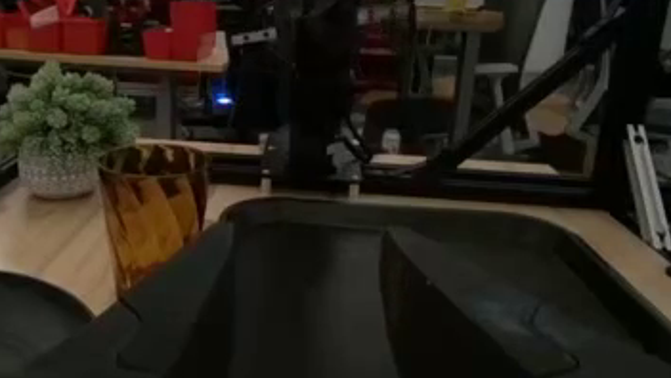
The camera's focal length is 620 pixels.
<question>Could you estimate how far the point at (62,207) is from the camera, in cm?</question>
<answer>approximately 65.5 centimeters</answer>
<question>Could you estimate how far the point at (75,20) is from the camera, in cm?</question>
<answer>approximately 214.4 centimeters</answer>
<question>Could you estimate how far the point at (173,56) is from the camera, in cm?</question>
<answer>approximately 216.3 centimeters</answer>
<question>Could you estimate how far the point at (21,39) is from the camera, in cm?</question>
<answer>approximately 216.2 centimeters</answer>
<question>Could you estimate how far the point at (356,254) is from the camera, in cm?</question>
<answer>approximately 62.2 centimeters</answer>
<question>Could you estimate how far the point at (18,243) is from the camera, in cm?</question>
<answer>approximately 56.4 centimeters</answer>
